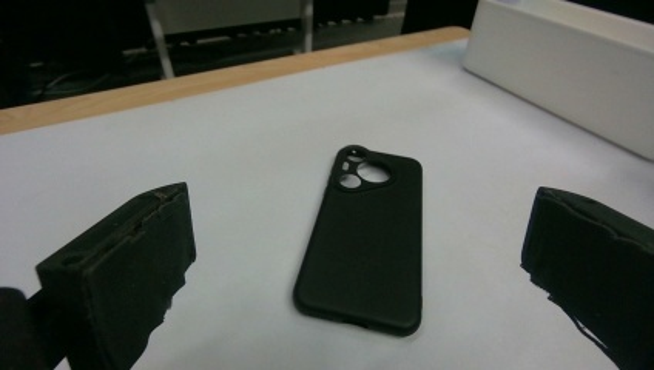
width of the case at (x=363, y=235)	7.5 cm
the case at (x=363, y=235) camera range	23.6 cm
